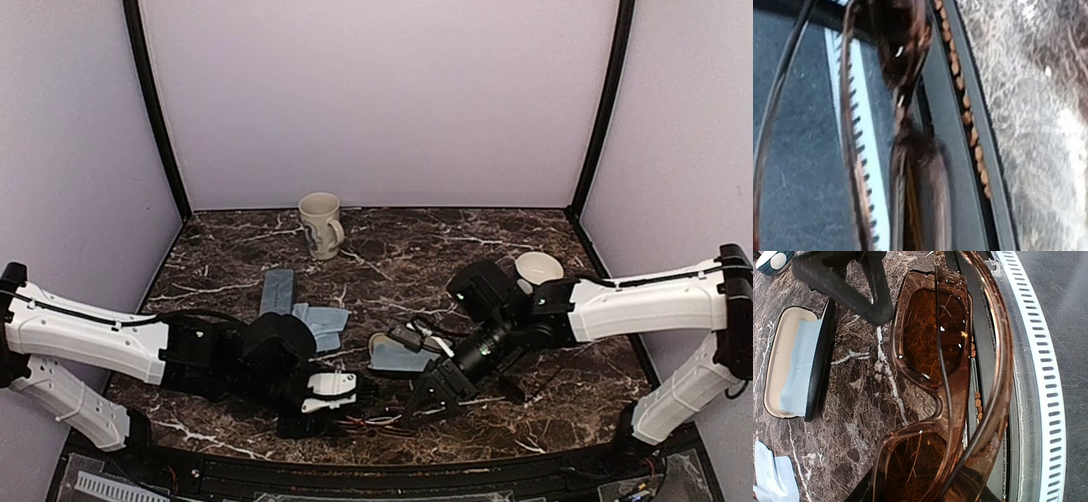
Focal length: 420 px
(1) What distance is the surface at (826,54) from the camera at?
Solution: around 337mm
(2) Determine whether the surface at (1002,158) is positioned farther from the camera than the surface at (872,172).
Solution: nope
(3) Which is farther from the spot the photo was taken from, the surface at (1044,12) or the surface at (759,154)?
Solution: the surface at (759,154)
(4) What distance separates the surface at (865,157) from the camera?
Solution: around 294mm
(5) So how far away from us is the surface at (1037,130) in this picture?
Solution: around 215mm
(6) Based on this photo, what's the distance between the surface at (865,157) and the surface at (826,54)?
Solution: around 101mm
(7) Tell me how far it is between the surface at (1037,130) and the surface at (759,154).
Solution: around 284mm
